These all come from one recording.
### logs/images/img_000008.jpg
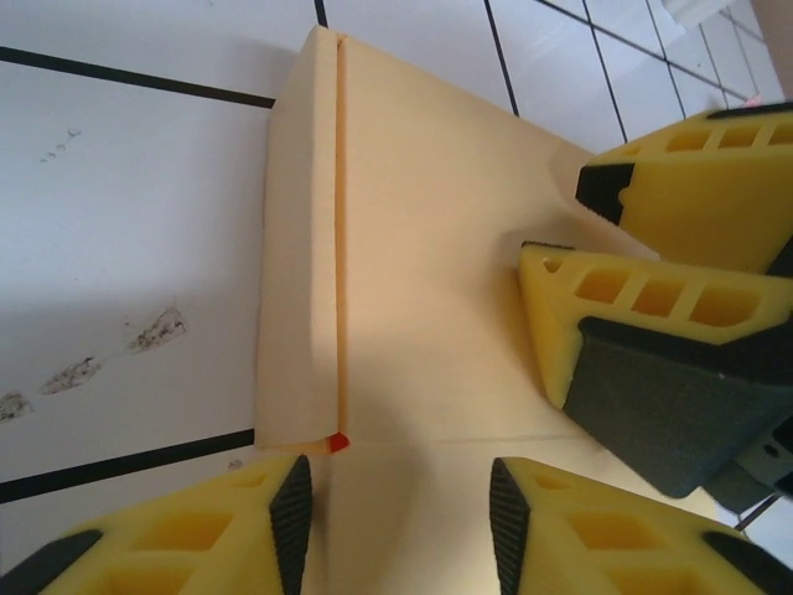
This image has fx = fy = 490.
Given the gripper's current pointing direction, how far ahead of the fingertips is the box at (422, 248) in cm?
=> 4.7cm
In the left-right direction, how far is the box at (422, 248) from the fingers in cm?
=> Right by 0.5cm
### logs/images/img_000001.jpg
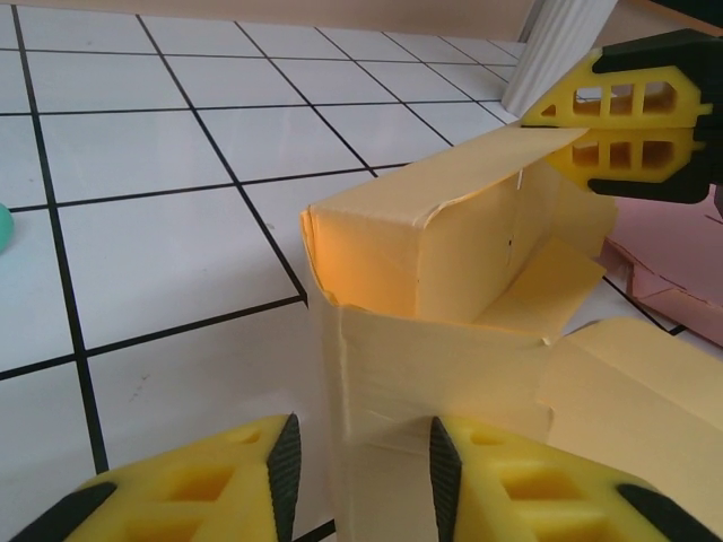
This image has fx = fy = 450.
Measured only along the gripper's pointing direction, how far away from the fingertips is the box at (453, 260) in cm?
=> 11.9cm
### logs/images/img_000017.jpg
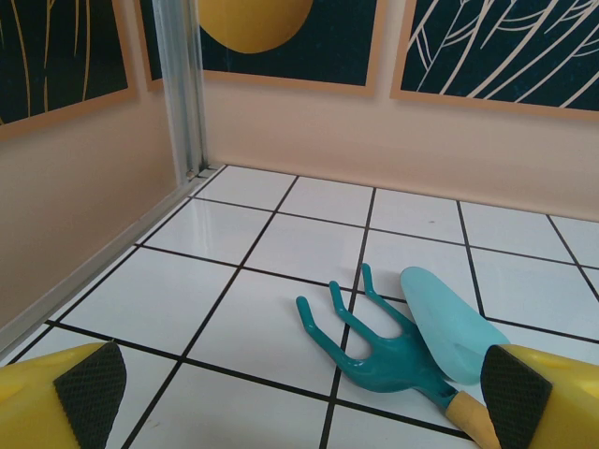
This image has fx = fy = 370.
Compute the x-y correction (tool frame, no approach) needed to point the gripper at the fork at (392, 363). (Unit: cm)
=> Right by 5.8cm / down by 10.9cm
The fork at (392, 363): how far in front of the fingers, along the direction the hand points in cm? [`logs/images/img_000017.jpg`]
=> 10.2cm
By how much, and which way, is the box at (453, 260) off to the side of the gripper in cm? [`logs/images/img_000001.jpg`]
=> Right by 4.1cm
